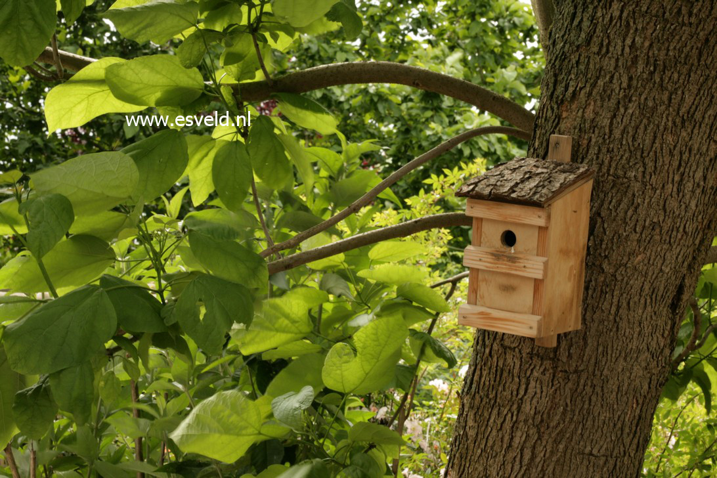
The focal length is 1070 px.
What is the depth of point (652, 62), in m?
1.886
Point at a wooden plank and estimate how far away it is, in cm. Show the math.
Position in the image: (563, 156)
Endpoints: (546, 345), (562, 136)
Size in pixels = √((562 - 546)² + (345 - 136)²) = 210 px
True size ≈ 37.5 cm
Distance from the camera = focal length · true size / size in pixels = 1070 · 37.5 / 210 = 191.1 cm
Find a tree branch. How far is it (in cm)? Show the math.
Position in the image: (364, 77)
Endpoints: (41, 55), (532, 116)
Size in pixels = √((532 - 41)² + (116 - 55)²) = 495 px
True size ≈ 95.6 cm
Distance from the camera = focal length · true size / size in pixels = 1070 · 95.6 / 495 = 206.7 cm
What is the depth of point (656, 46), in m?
1.885
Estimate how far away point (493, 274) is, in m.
1.950
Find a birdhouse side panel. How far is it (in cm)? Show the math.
Position in the image: (566, 261)
Endpoints: (555, 333), (576, 188)
Size in pixels = √((576 - 555)² + (333 - 188)²) = 147 px
True size ≈ 25.6 cm
Distance from the camera = focal length · true size / size in pixels = 1070 · 25.6 / 147 = 186.3 cm
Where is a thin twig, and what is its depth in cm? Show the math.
Position in the image: (390, 182)
Endpoints: (261, 255), (515, 128)
Size in pixels = √((515 - 261)² + (255 - 128)²) = 284 px
True size ≈ 51.3 cm
Distance from the camera = focal length · true size / size in pixels = 1070 · 51.3 / 284 = 193.3 cm
